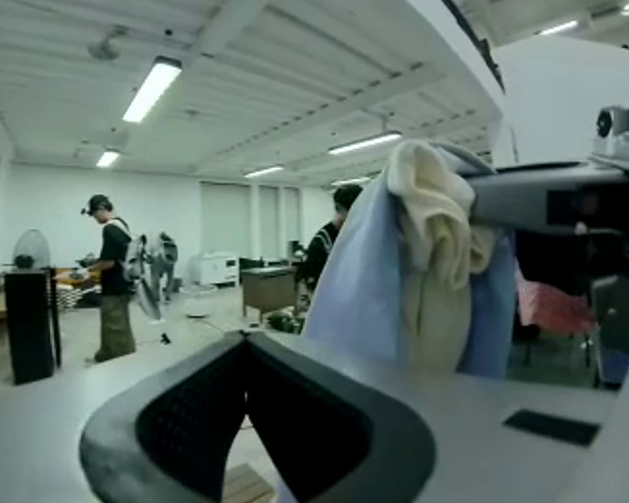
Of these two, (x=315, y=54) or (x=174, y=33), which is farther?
(x=315, y=54)

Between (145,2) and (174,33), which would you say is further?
(174,33)

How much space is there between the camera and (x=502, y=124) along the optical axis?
388.0 cm

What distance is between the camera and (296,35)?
1.86m

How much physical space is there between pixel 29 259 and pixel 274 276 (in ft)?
11.25

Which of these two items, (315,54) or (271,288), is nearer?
(315,54)

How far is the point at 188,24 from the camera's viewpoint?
1483 millimetres

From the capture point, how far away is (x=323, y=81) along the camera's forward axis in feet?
8.86

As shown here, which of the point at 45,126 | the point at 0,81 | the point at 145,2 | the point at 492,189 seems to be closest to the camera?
the point at 492,189

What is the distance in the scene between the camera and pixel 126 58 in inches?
67.45

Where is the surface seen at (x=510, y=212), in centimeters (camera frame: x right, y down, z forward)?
(11.2, -1.7, 15.9)

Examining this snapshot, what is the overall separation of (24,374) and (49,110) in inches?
117.08

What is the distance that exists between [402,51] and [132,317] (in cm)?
511.6

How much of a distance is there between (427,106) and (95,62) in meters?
3.98

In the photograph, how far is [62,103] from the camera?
7.120 feet

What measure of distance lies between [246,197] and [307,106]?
9.818 ft

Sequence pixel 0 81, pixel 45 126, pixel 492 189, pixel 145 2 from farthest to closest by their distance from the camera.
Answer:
pixel 45 126, pixel 0 81, pixel 145 2, pixel 492 189

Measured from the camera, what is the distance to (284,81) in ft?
8.52

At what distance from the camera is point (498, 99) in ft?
10.89

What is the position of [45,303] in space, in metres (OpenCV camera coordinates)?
(-2.260, 0.586, 1.891)

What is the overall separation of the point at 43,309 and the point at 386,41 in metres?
3.77

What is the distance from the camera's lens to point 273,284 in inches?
182.21

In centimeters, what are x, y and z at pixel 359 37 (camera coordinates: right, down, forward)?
(45.0, -166.8, 198.1)
